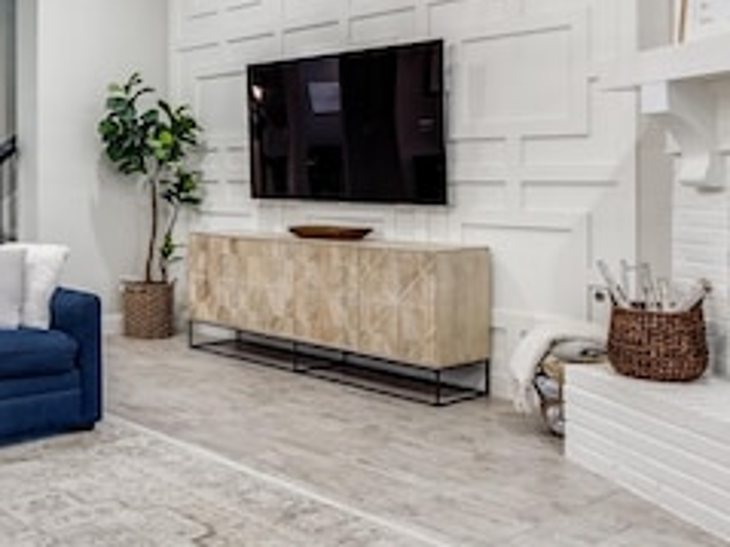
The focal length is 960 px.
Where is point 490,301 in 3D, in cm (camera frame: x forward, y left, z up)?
(497, -58, -12)

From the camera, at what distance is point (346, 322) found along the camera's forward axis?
506 cm

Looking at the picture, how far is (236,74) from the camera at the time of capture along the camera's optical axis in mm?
6143

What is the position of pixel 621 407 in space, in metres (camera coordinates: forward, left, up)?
(3.62, -0.86, -0.45)

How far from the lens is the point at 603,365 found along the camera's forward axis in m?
4.07

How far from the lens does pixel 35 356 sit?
12.4ft

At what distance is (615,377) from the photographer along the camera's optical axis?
146 inches

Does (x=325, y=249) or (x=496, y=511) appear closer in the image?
(x=496, y=511)

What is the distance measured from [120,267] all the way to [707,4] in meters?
4.11

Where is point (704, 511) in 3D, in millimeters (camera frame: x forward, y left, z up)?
(3226, -987, -700)

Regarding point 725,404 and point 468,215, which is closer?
point 725,404

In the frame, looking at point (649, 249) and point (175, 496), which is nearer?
point (175, 496)

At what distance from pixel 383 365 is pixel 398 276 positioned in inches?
35.0

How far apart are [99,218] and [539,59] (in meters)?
3.14

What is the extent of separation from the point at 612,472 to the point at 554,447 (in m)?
0.43

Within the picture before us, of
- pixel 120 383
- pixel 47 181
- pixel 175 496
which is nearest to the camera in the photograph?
pixel 175 496

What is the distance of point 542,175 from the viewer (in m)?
4.69

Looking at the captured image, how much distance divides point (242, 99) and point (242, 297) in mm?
1353

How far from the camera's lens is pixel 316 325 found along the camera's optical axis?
5.22 metres

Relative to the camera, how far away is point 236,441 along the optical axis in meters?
3.96

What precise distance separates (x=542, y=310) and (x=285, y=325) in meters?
1.40

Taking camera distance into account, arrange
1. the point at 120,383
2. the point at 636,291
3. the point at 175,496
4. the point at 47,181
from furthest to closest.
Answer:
the point at 47,181 > the point at 120,383 > the point at 636,291 > the point at 175,496

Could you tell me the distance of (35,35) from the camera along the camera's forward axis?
586cm
